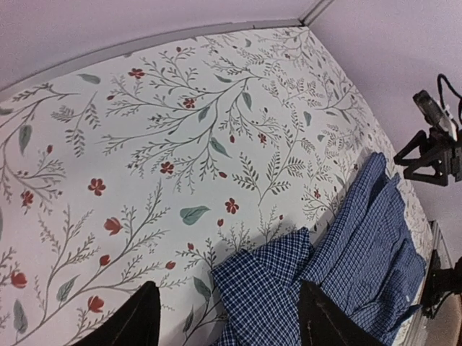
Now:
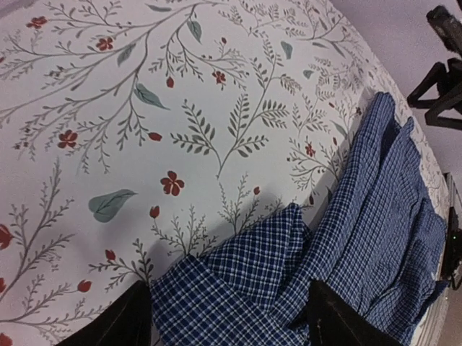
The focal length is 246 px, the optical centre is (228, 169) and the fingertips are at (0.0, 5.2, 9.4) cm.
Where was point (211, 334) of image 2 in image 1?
[253, 298]
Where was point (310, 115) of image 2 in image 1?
[319, 169]
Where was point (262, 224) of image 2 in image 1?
[285, 237]
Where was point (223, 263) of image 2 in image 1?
[262, 256]
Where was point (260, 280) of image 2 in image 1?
[283, 270]
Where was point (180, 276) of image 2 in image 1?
[238, 261]
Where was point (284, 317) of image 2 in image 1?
[295, 299]
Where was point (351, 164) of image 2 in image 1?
[345, 206]
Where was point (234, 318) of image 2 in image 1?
[267, 290]
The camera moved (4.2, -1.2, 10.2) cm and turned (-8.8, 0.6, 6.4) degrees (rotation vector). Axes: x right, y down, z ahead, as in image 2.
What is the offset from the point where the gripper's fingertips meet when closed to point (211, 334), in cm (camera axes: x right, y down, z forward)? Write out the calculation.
Same point in image 1: (253, 298)
Lens distortion: too large to triangulate
Depth: about 12.0 cm
Right of the camera: about -1.0 cm
Down from the camera: about 9.5 cm
From the fingertips = (right, down, depth) - fingertips = (-1.0, 9.5, 12.0) - (0.0, 5.2, 9.4) = (-1.0, 4.3, 2.6) cm
Between the fingers? no
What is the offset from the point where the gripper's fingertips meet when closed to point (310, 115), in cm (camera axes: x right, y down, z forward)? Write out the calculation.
Same point in image 1: (319, 169)
Lens distortion: small
Corrected for the turn = (319, 169) rotated by (8.8, -0.6, -6.4) degrees = (315, 121)
Shift in y = 121 - 115 = 6 px, too small to triangulate
Depth: about 25.3 cm
Right of the camera: about 8.9 cm
Down from the camera: about -5.9 cm
From the fingertips = (right, down, depth) - fingertips = (8.9, -5.9, 25.3) - (0.0, 5.2, 9.4) = (8.9, -11.1, 15.9) cm
Between the fingers? no
